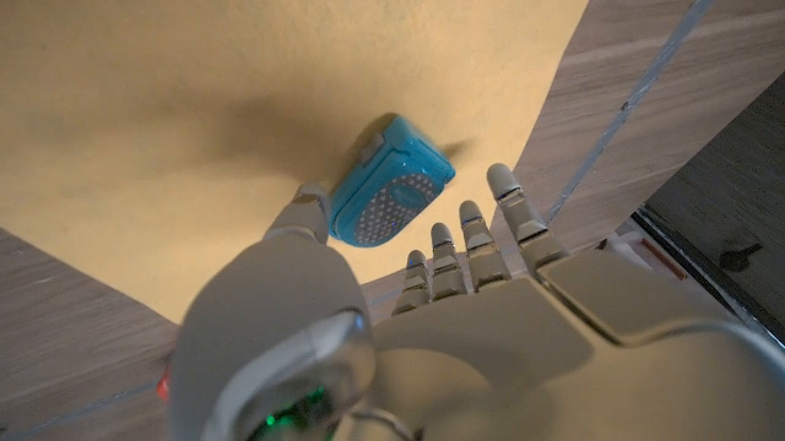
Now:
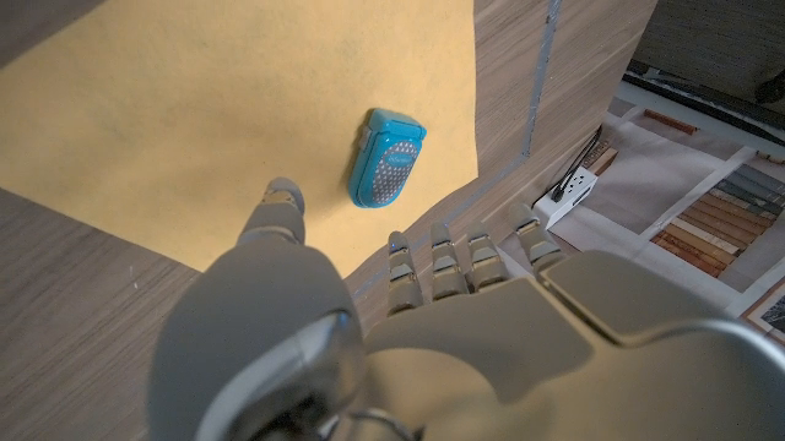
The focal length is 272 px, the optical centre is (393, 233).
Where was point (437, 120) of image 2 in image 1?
[467, 167]
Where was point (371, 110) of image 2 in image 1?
[391, 115]
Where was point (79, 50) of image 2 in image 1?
out of view
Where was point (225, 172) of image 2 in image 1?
[117, 102]
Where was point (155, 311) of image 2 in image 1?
out of view
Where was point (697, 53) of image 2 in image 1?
[679, 202]
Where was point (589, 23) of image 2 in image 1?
[652, 132]
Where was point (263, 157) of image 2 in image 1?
[200, 108]
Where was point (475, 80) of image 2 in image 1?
[527, 137]
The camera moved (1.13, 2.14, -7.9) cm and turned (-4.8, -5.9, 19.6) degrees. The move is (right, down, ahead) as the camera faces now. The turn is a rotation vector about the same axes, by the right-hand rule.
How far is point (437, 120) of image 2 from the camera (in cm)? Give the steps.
In image 1: (467, 167)
Lens distortion: small, but non-square pixels can throw off triangulation
Estimated depth: about 28.2 cm
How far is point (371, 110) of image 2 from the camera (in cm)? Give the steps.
In image 1: (391, 115)
Lens distortion: small, but non-square pixels can throw off triangulation
Estimated depth: about 23.2 cm
